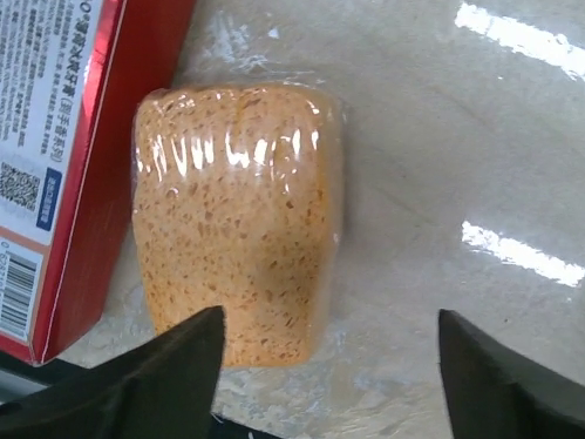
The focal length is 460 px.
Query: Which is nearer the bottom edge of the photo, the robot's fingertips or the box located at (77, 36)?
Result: the robot's fingertips
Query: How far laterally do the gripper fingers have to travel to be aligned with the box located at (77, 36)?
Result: left by 76 millimeters
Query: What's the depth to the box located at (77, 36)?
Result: around 138 millimeters
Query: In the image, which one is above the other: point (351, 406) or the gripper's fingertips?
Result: the gripper's fingertips
